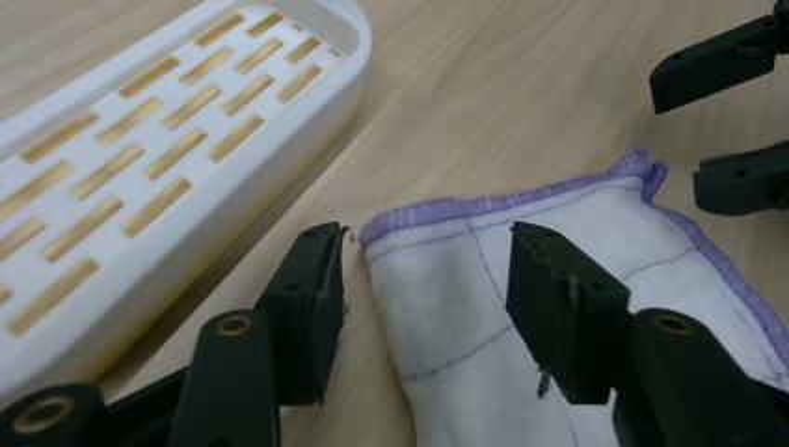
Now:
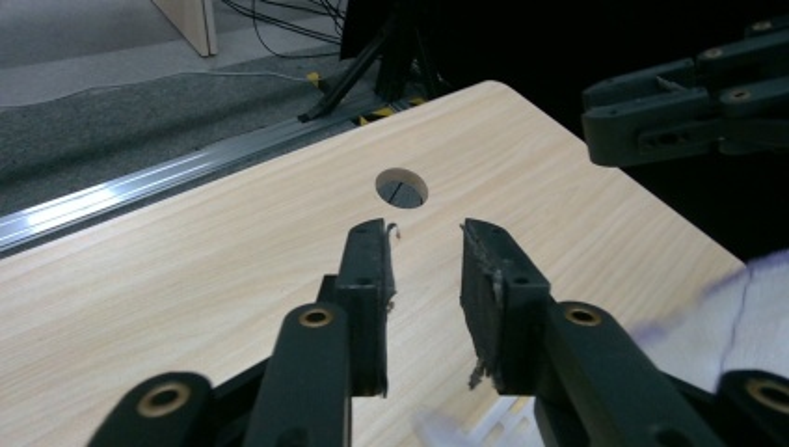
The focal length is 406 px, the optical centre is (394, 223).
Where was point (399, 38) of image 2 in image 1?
out of view
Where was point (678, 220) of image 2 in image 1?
out of view
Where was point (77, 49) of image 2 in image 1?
out of view
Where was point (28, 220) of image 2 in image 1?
out of view
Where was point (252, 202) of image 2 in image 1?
out of view
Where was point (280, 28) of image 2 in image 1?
out of view
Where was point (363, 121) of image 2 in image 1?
out of view
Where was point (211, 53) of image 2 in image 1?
out of view
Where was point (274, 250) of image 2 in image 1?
out of view
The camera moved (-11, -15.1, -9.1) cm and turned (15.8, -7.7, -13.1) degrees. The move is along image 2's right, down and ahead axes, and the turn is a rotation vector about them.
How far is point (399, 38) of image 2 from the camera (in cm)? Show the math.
Same point in image 1: out of view, so can't triangulate
Depth by eye ≈ 126.7 cm
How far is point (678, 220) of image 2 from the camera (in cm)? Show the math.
Same point in image 1: out of view, so can't triangulate
Depth by eye ≈ 42.6 cm
